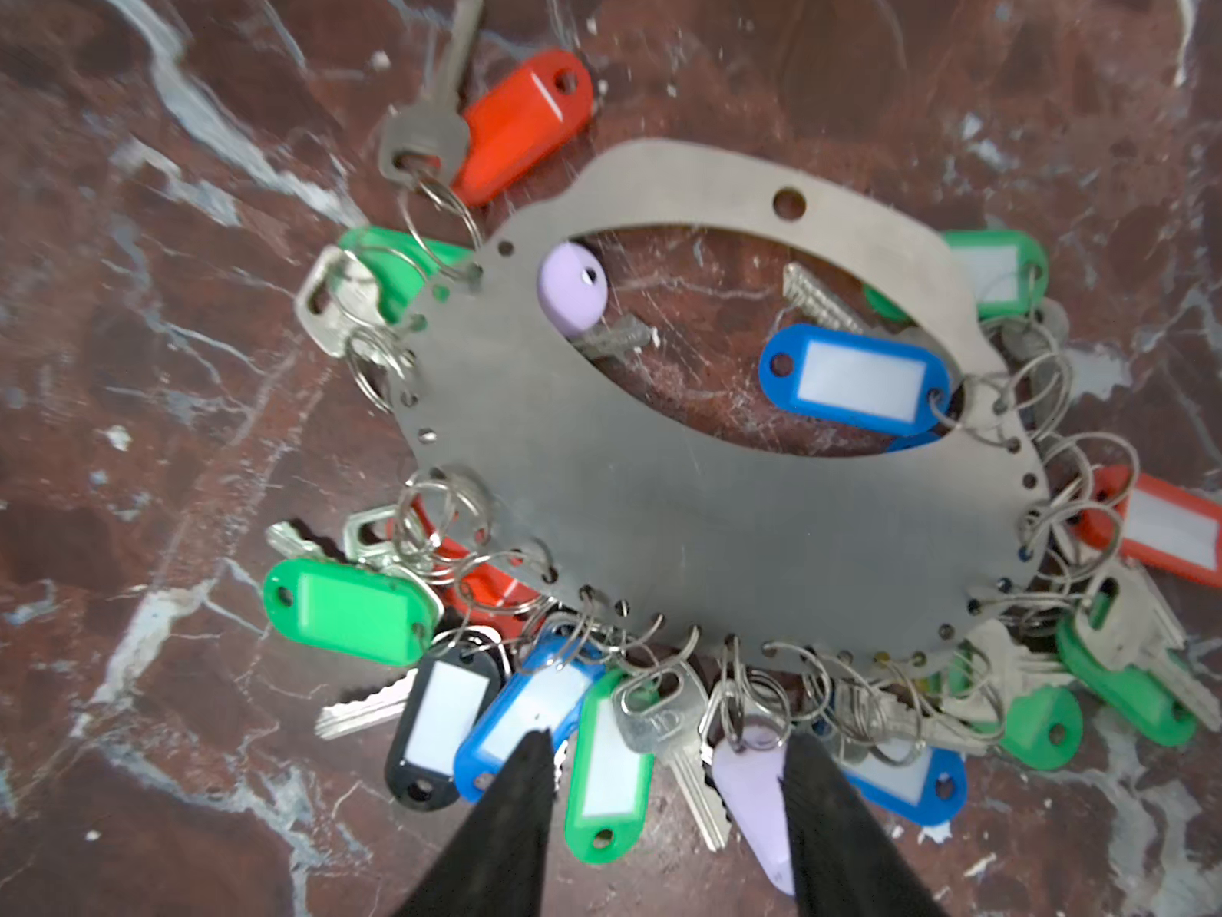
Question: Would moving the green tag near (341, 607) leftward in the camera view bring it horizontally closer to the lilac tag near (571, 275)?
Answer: No

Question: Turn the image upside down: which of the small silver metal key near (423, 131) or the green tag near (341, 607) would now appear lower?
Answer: The small silver metal key

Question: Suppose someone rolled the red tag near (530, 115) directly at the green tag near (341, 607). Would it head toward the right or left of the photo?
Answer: Left

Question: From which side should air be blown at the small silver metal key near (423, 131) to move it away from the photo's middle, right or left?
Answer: Right

